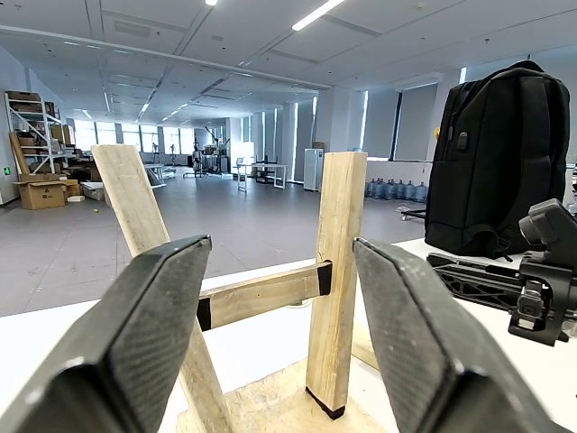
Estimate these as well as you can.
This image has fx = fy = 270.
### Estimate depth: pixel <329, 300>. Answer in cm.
It's 22.7 cm away.

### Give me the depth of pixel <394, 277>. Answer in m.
Looks like 0.069 m.

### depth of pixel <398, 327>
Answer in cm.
The camera is 6.5 cm from pixel <398, 327>.

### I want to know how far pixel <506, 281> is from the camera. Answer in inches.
8.8 in.

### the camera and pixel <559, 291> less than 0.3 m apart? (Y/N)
Y

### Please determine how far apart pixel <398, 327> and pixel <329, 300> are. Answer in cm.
About 16.6 cm, straight-line.

